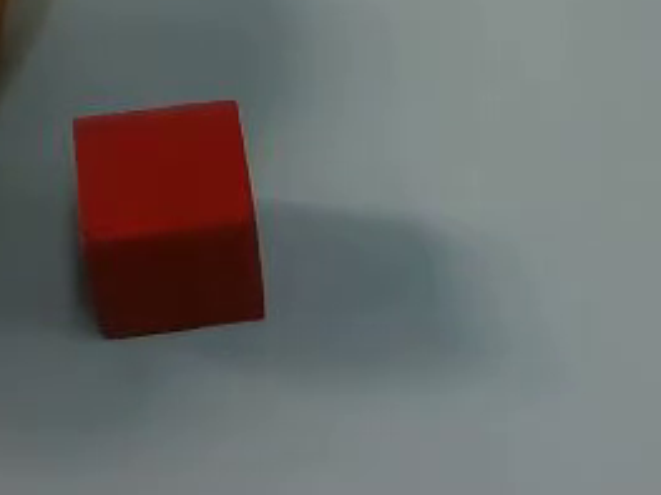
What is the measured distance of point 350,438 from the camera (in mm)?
437

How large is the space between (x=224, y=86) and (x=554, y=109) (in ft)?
0.367

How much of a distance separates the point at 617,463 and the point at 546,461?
0.064ft

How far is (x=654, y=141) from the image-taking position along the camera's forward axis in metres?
0.502

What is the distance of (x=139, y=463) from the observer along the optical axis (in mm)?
433

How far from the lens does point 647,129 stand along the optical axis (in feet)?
1.659

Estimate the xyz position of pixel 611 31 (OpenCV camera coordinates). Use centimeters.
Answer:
(9.8, -7.6, 53.4)

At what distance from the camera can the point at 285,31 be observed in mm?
538

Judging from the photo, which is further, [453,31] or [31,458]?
[453,31]

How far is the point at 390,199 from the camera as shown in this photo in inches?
19.27

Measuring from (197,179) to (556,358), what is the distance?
11.8cm

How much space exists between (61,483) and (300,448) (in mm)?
67

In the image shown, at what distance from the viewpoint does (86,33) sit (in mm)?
539

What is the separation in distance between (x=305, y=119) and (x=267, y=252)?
2.26 inches

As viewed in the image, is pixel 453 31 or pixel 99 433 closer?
pixel 99 433

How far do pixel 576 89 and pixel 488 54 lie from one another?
1.32 inches

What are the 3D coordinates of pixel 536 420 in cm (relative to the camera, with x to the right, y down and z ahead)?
(5.9, 4.9, 43.8)

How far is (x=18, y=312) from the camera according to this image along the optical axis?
46.6 cm

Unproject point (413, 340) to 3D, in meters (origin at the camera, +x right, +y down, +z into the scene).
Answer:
(0.025, 0.028, 0.457)

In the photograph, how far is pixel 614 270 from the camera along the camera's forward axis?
470 millimetres

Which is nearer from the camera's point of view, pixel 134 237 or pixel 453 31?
pixel 134 237
